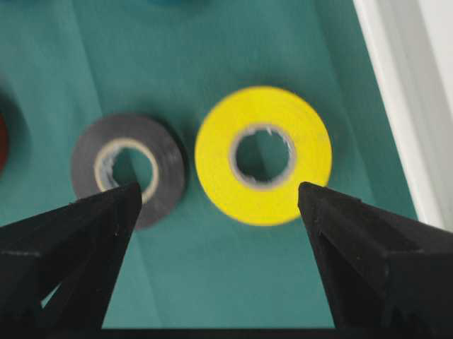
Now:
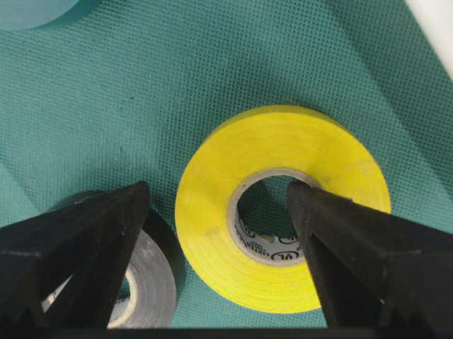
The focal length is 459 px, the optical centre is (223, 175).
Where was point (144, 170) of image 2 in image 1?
[183, 108]
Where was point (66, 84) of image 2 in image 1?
[154, 40]
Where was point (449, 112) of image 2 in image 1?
[377, 122]
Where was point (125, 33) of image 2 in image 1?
[201, 21]
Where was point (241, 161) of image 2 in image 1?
[250, 111]
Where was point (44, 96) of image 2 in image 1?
[137, 43]
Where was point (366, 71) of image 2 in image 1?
[335, 84]
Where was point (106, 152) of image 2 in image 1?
[163, 90]
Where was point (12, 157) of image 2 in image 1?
[100, 76]
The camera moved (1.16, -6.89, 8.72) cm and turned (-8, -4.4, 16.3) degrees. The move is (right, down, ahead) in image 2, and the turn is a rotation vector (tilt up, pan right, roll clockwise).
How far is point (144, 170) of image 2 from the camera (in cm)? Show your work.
In image 1: (183, 108)
Lens distortion: small
With the camera's turn undone = (183, 108) rotated by (8, 4.4, -16.3) degrees = (190, 52)
Parallax in y = 52 - 170 = -118 px
Pixels from centre = 52 - 175 = -123 px
Depth = (focal length · move down - pixels from centre · move ahead) / parallax = (459 · (-6.89) - (-123) · 8.72) / (-118) = (-3162.51 - (-1072.56)) / (-118) = -2089.95 / (-118) = 17.7 cm
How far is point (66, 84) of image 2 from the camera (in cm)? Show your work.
In image 1: (154, 40)
Lens distortion: small
With the camera's turn undone = (154, 40) rotated by (8, 4.4, -16.3) degrees = (141, -9)
Parallax in y = -9 - 84 = -93 px
Pixels from centre = -9 - 175 = -184 px
Depth = (focal length · move down - pixels from centre · move ahead) / parallax = (459 · (-6.89) - (-184) · 8.72) / (-93) = (-3162.51 - (-1604.48)) / (-93) = -1558.03 / (-93) = 16.8 cm
